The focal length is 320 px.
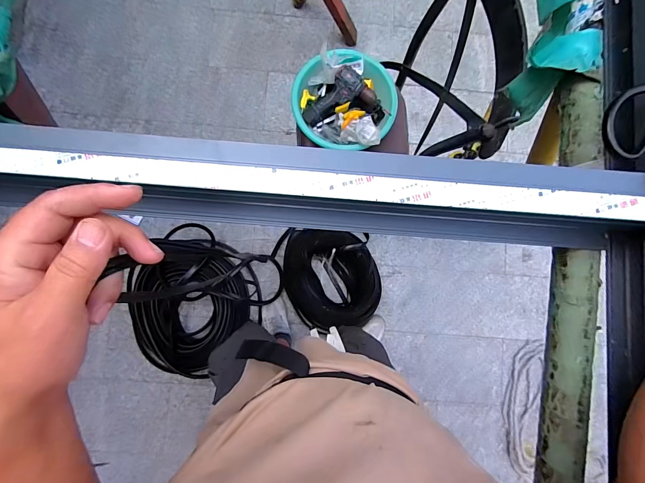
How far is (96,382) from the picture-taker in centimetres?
139.1

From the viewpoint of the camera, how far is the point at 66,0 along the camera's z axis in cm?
160.6

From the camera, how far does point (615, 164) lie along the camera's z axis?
395 mm

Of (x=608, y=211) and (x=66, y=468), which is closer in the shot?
(x=66, y=468)

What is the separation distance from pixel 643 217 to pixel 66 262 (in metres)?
0.50

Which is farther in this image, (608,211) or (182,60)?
(182,60)

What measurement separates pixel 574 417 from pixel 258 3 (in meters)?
1.97

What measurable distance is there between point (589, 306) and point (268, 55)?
5.479ft

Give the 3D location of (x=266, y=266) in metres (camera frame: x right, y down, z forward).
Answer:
(-0.254, 0.115, 1.459)

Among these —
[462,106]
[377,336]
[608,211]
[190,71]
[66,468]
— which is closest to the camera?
[66,468]

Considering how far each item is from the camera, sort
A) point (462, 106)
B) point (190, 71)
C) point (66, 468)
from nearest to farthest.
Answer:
1. point (66, 468)
2. point (462, 106)
3. point (190, 71)

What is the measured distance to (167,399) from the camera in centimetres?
141.1

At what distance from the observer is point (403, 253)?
4.991 feet

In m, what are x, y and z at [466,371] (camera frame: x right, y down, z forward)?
(0.664, 0.603, 1.490)

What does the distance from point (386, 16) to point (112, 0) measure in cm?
137.4

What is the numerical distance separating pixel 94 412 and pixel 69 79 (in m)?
1.53

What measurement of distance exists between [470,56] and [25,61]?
7.138ft

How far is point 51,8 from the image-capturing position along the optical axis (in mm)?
1591

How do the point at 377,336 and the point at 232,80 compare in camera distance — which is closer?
the point at 377,336

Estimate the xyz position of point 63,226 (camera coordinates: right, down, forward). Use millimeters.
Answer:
(-166, -9, 207)

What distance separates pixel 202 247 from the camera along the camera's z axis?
1.37 m

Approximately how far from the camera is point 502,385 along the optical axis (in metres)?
1.49

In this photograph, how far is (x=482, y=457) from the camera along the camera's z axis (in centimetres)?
146.8
